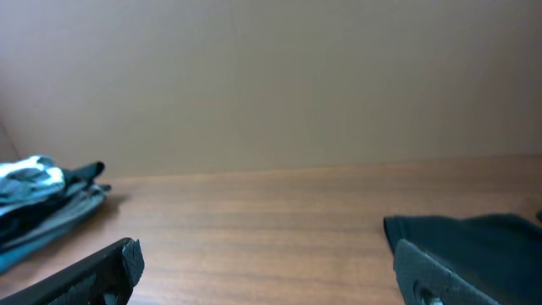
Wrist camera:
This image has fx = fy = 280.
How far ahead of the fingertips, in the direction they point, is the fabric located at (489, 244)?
19.3cm.
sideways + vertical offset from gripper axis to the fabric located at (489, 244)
27.7cm to the right, 17.7cm down.
